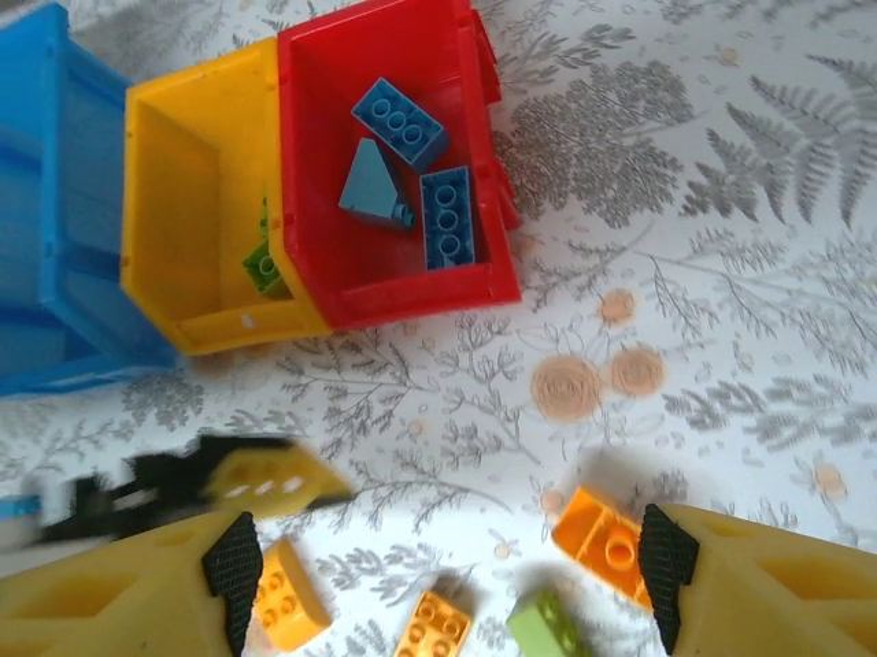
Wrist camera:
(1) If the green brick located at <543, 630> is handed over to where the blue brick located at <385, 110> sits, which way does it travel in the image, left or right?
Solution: left
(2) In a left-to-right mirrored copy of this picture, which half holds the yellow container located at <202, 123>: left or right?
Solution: right
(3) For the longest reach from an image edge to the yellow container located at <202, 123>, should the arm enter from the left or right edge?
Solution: right
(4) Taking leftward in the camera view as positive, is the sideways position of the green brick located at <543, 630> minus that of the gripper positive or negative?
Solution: negative
